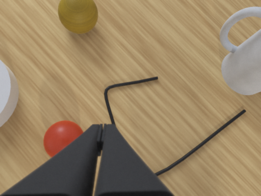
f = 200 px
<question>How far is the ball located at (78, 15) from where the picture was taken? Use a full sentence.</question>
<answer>Measured from the camera, the ball located at (78, 15) is 23.9 cm away.</answer>
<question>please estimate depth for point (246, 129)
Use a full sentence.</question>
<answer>The depth at point (246, 129) is 28.0 cm.</answer>
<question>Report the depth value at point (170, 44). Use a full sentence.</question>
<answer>Measured from the camera, point (170, 44) is 29.8 cm away.</answer>
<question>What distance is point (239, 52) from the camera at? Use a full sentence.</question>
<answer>Measured from the camera, point (239, 52) is 26.3 cm away.</answer>
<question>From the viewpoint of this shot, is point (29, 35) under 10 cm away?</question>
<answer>No.</answer>
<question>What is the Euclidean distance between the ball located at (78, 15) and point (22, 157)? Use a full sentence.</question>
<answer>The ball located at (78, 15) and point (22, 157) sit about 17.4 cm from each other.</answer>
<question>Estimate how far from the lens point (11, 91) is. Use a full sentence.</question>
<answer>Judging by eye, point (11, 91) is 22.9 cm from the camera.</answer>
